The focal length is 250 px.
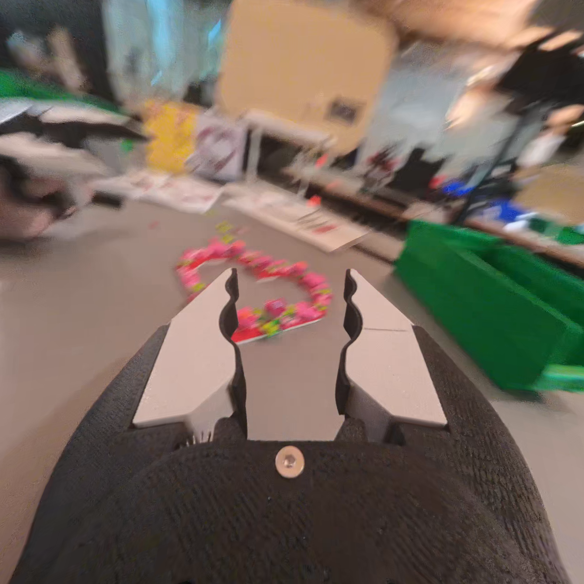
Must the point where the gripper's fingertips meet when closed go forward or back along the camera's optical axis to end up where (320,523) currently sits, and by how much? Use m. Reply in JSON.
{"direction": "back", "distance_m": 0.111}

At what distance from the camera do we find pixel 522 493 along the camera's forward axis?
0.049 m

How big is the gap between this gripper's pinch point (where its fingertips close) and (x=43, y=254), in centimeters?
29.8

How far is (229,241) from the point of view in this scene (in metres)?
0.406

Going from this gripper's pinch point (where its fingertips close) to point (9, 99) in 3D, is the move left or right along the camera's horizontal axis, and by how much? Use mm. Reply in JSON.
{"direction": "left", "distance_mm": 635}

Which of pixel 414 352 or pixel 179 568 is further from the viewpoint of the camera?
pixel 414 352

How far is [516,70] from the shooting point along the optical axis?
42.9 centimetres

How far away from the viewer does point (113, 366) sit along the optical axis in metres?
0.189

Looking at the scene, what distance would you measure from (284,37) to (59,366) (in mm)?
682

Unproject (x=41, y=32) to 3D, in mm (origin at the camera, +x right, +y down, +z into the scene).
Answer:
(-2998, -3103, 2932)

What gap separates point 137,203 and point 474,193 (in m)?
0.685

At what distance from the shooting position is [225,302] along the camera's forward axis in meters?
0.103

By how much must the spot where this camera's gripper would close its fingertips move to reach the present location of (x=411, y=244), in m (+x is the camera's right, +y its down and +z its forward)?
(0.210, -0.070, 0.275)

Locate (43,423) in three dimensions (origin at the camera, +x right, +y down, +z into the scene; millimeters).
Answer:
(-152, 80, 150)

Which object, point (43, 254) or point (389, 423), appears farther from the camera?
point (43, 254)

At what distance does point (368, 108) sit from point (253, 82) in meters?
0.254

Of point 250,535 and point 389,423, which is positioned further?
point 389,423

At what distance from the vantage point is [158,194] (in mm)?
476

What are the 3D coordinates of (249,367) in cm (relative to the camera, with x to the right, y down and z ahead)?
(-3.8, 6.8, 22.0)

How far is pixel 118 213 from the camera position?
0.386 meters

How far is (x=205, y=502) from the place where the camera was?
45 mm

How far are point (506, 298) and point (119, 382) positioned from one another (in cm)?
34.9

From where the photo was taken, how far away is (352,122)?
0.542m

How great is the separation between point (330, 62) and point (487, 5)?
5.962 metres

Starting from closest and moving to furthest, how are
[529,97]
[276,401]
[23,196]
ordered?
[276,401]
[23,196]
[529,97]

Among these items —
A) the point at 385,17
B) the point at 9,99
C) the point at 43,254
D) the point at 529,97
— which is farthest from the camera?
the point at 385,17

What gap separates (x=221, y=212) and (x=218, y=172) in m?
0.276
